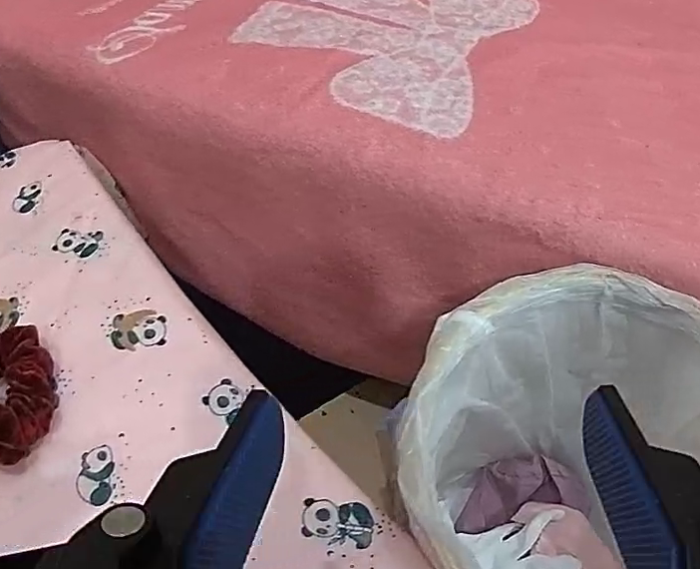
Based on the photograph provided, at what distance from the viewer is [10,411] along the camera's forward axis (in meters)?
0.269

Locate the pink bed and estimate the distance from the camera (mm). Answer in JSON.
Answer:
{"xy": [522, 107], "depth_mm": 430}

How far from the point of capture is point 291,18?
19.19 inches

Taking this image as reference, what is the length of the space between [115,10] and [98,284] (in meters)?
0.284

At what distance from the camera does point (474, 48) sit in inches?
18.83

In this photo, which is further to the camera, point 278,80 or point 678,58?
point 678,58

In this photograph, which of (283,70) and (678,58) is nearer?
(283,70)

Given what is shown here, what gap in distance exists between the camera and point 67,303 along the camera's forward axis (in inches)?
13.74

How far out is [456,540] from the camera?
0.253m

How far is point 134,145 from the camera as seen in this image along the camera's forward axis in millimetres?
478

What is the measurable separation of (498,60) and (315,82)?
15.8cm

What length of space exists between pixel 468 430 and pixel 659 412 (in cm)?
14.0

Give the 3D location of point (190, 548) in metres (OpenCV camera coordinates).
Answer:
(-0.025, 0.039, 0.084)

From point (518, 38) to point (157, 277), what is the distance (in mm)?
361

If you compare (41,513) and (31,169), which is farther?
(31,169)

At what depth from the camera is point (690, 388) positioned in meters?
0.365

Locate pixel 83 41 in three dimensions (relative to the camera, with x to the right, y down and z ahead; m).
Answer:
(-0.235, -0.201, 0.463)

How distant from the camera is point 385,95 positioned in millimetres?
419
